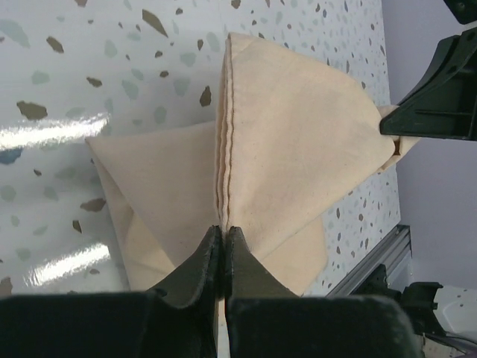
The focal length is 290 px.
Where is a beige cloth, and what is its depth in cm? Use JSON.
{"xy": [294, 139], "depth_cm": 19.9}
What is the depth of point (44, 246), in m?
0.231
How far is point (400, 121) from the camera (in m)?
0.279
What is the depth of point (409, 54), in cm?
69.6
